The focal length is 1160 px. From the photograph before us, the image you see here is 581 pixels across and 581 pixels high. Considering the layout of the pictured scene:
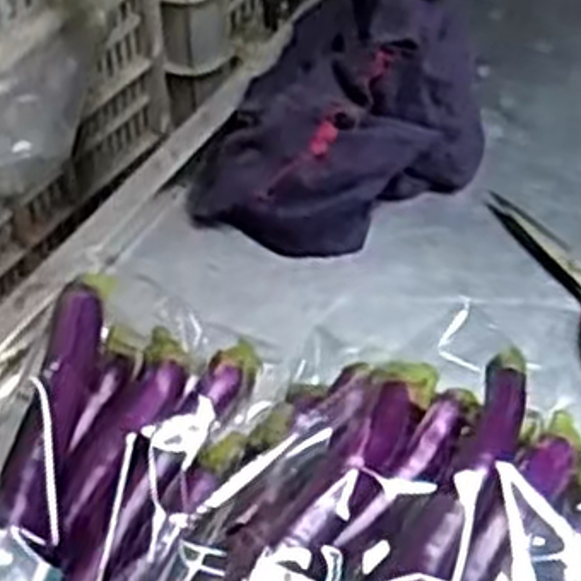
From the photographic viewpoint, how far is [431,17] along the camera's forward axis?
0.777 m

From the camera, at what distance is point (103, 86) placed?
1.096 metres

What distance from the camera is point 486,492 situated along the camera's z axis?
0.502 m

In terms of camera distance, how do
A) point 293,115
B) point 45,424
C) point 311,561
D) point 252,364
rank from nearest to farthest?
point 311,561 → point 45,424 → point 252,364 → point 293,115

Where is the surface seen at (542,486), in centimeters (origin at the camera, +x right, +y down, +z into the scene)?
(11.6, 9.0, 52.4)

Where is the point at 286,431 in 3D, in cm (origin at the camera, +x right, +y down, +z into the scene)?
(-0.2, 6.7, 55.1)

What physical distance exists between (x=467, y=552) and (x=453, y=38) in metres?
0.442

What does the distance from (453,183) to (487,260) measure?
0.062m

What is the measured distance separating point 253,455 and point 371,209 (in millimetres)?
240

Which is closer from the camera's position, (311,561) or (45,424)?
(311,561)

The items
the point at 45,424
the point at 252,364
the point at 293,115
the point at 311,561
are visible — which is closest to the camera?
the point at 311,561

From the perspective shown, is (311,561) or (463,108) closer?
(311,561)

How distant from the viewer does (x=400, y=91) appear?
2.459ft

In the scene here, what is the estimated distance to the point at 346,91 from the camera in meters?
0.758

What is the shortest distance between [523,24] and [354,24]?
0.455 feet

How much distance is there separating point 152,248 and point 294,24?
0.197 m

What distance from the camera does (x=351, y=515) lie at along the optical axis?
19.52 inches

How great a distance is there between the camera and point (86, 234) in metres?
0.695

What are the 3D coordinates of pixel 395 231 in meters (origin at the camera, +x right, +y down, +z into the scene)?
(0.065, -0.036, 0.719)

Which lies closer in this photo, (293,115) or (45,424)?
(45,424)

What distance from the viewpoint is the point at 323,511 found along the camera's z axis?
0.494m

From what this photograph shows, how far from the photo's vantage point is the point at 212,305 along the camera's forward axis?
680 mm

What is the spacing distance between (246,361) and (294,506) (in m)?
0.148
